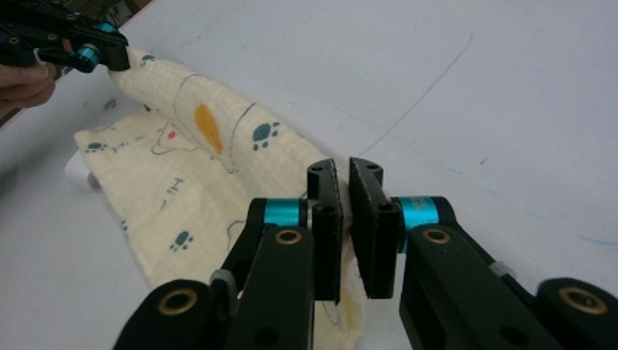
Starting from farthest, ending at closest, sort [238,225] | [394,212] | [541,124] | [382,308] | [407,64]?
[407,64]
[238,225]
[541,124]
[382,308]
[394,212]

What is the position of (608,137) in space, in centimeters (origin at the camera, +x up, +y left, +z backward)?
(1.7, -14.0, -14.7)

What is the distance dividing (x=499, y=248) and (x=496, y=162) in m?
0.04

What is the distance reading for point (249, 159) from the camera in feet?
0.64

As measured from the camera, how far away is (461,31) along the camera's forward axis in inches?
8.53

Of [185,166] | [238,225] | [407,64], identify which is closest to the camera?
[238,225]

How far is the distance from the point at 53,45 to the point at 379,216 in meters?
0.30

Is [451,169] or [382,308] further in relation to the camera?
[451,169]

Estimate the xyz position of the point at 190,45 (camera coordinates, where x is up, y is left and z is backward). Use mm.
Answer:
(147, 135, -361)

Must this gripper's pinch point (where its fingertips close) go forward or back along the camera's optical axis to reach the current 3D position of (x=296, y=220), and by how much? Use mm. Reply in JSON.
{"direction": "back", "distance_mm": 28}

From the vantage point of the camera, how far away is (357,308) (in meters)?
0.14

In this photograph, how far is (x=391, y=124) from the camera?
19.6cm

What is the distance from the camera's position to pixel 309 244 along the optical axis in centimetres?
6.7

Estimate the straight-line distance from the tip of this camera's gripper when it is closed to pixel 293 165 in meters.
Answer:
0.07

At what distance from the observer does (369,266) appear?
8.1cm

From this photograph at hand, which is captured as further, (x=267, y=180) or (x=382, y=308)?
(x=267, y=180)

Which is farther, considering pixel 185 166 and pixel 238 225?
pixel 185 166

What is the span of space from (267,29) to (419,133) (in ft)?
0.67

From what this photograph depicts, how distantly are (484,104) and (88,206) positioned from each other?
1.022ft

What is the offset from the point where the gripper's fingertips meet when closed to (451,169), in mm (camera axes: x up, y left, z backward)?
(9, -66, -54)

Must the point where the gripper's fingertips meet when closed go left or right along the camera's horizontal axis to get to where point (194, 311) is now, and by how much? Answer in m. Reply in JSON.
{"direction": "left", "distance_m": 0.028}

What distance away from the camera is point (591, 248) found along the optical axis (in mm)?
127

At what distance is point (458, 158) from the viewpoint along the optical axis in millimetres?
169

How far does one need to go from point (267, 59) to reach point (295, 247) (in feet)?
0.83

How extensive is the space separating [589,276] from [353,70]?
0.18 metres

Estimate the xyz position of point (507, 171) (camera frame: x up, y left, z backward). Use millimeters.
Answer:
(2, -98, -155)

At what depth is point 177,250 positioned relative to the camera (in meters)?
0.20
